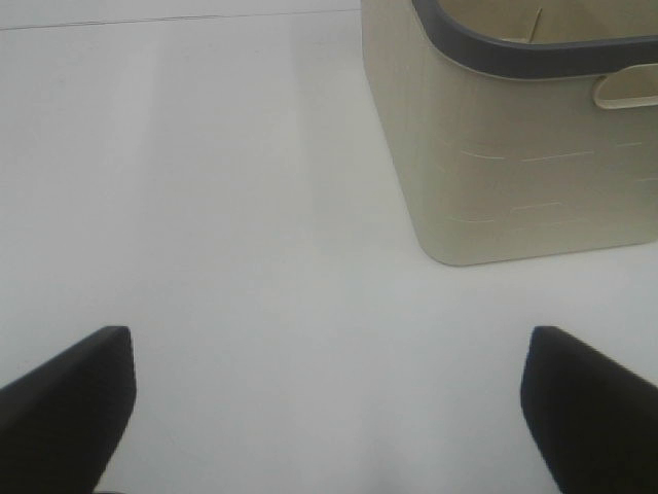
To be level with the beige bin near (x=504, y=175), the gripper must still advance 215 mm.
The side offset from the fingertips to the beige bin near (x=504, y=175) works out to 116 mm right.
